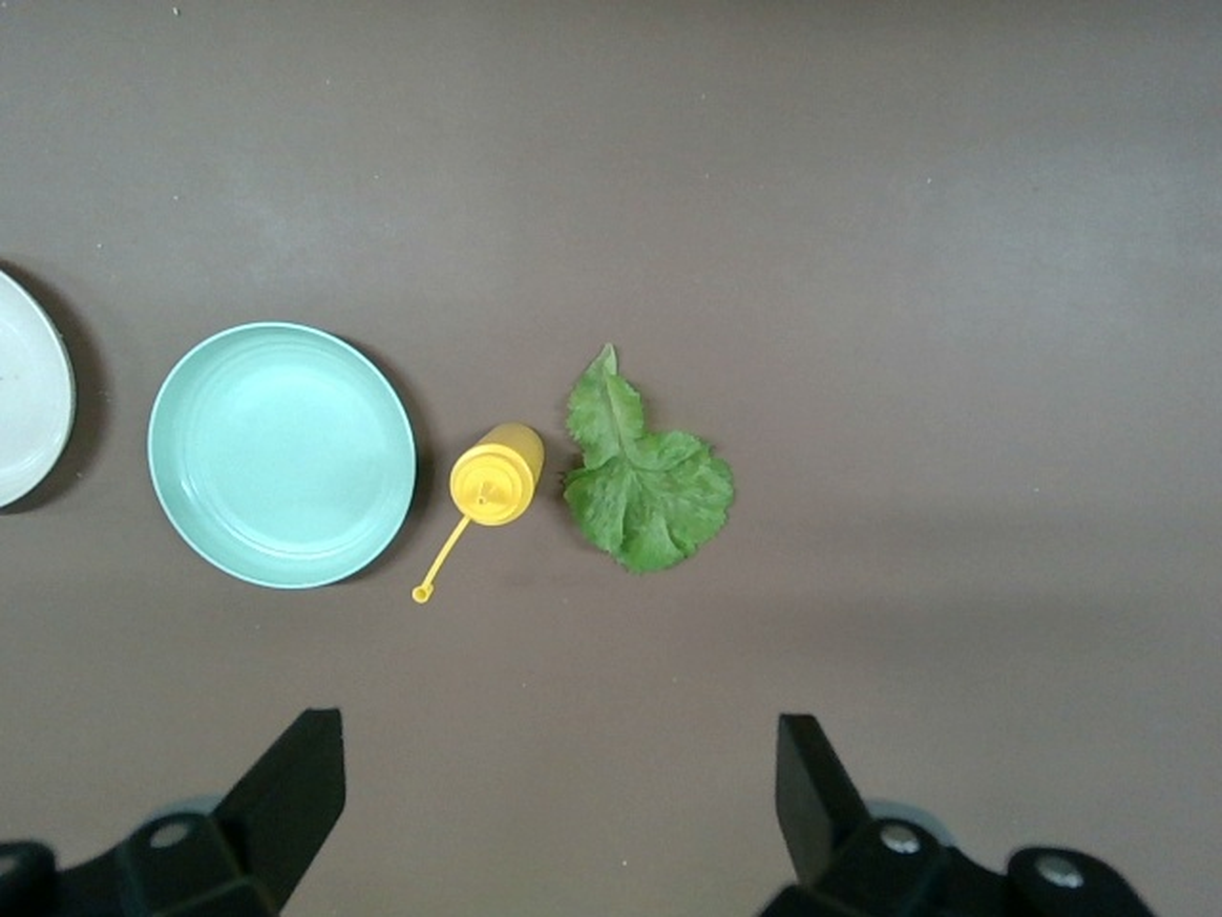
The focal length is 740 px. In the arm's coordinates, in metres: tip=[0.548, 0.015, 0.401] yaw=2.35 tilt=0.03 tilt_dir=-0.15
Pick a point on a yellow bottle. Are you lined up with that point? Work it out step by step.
Yellow bottle: at (493, 476)
Spot straight below the gripper: (608, 472)
Error right in the picture ≈ -0.060 m
Error up in the picture ≈ 0.020 m
Picture right, in the arm's axes = (cos(yaw), sin(yaw)) = (cos(2.35), sin(2.35)) = (-0.703, 0.711)
Picture up, in the arm's axes = (-sin(yaw), cos(yaw)) = (-0.711, -0.703)
Move = error right × picture right + error up × picture up = -0.060 × (-0.703, 0.711) + 0.020 × (-0.711, -0.703) = (0.028, -0.057) m
New position = tip + move = (0.548, 0.015) + (0.028, -0.057) = (0.576, -0.042) m
Length of the move = √(0.028² + (-0.057)²) = 0.064 m
Lined up (within 0.02 m)? 0.064 ≥ 0.02, so no
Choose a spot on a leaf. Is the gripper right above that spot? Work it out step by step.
Leaf: at (652, 495)
Spot straight below the gripper: (608, 472)
Error right in the picture ≈ 0.033 m
Error up in the picture ≈ -0.018 m
Picture right, in the arm's axes = (cos(yaw), sin(yaw)) = (cos(2.35), sin(2.35)) = (-0.703, 0.711)
Picture up, in the arm's axes = (-sin(yaw), cos(yaw)) = (-0.711, -0.703)
Move = error right × picture right + error up × picture up = 0.033 × (-0.703, 0.711) + (-0.018) × (-0.711, -0.703) = (-0.010, 0.036) m
New position = tip + move = (0.548, 0.015) + (-0.010, 0.036) = (0.538, 0.051) m
Length of the move = √((-0.010)² + 0.036²) = 0.037 m
Lined up (within 0.02 m)? 0.037 ≥ 0.02, so no
